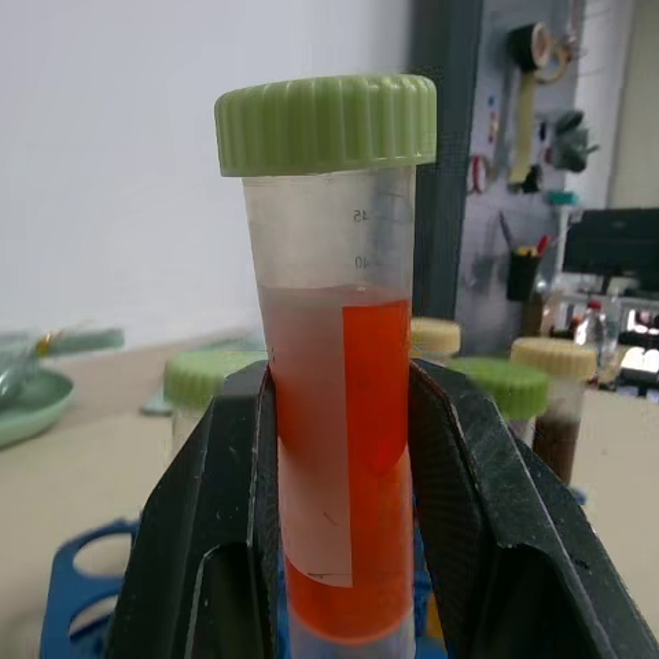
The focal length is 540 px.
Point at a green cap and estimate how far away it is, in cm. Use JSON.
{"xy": [346, 122], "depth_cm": 7.1}
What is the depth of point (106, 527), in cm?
20.0
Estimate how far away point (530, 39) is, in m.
1.210
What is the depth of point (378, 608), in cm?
10.1
